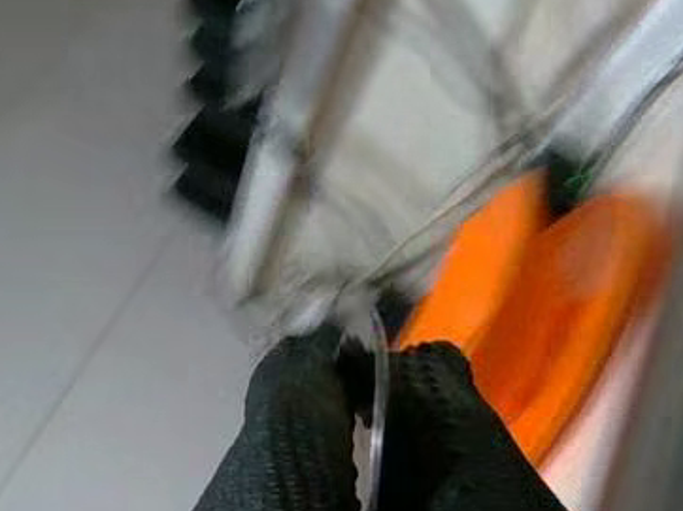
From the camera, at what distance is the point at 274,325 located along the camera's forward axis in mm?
880

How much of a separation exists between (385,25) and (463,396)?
48.6cm

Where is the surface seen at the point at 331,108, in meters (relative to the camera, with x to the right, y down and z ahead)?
(-0.010, -0.119, 0.620)

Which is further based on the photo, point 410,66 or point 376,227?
point 376,227

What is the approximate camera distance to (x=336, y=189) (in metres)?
0.72

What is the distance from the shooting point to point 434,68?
1.778ft

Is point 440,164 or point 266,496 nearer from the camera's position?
point 266,496

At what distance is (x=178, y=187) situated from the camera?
2.999ft

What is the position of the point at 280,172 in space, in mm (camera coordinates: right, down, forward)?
(-59, -78, 716)

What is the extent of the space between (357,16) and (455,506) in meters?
0.51

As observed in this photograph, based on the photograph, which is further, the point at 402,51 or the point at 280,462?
the point at 402,51

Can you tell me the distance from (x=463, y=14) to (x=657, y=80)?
127 mm

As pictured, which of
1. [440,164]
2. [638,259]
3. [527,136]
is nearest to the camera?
[638,259]

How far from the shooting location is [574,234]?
395mm

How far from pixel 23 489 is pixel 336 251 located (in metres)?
0.43

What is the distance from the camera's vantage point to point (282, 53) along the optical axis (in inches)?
22.60

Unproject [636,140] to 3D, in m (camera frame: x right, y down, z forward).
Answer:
(0.168, -0.065, 0.441)

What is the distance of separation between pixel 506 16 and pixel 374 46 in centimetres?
10.5

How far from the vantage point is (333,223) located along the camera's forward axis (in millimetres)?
769

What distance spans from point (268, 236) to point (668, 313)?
1.865 ft

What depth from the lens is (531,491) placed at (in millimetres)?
66

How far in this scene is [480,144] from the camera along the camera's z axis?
22.86 inches

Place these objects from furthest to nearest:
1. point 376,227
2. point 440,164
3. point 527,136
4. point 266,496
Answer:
point 376,227 > point 440,164 > point 527,136 > point 266,496
